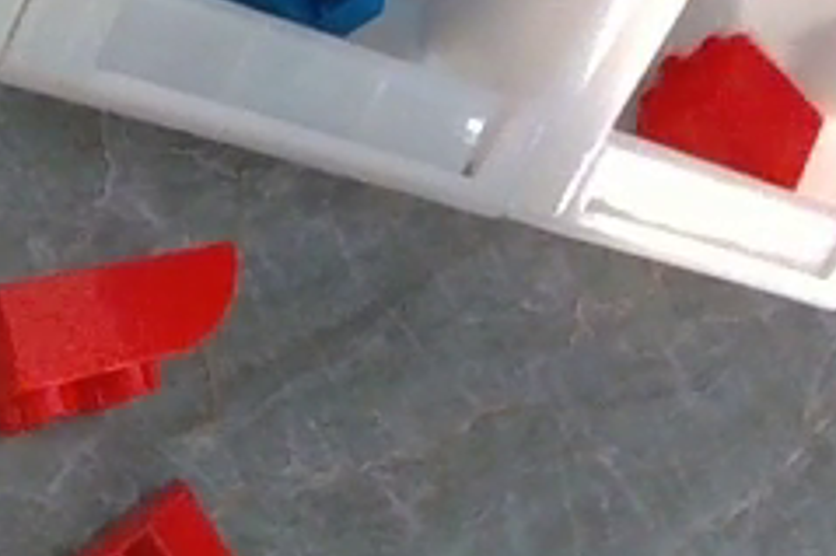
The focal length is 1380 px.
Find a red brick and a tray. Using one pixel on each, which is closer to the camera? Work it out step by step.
Red brick: at (96, 330), depth ≈ 24.9 cm
Tray: at (753, 232), depth ≈ 36.2 cm
Comparison: 24.9 < 36.2
Closer: red brick
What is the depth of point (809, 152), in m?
0.401
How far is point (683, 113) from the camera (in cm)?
38.7
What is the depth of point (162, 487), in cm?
27.9
